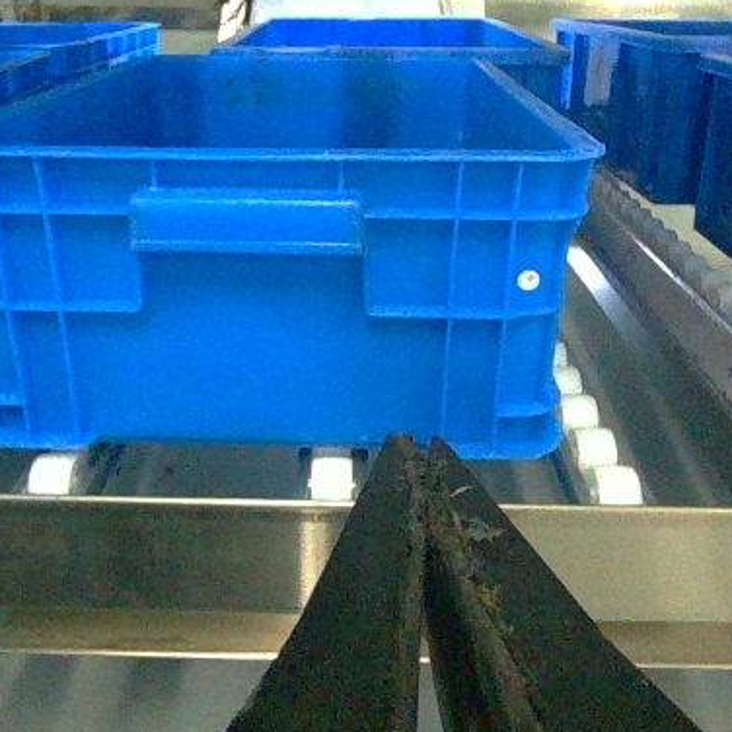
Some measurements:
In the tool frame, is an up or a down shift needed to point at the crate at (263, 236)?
down
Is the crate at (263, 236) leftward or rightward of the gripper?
left
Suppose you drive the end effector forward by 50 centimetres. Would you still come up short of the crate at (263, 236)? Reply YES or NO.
NO
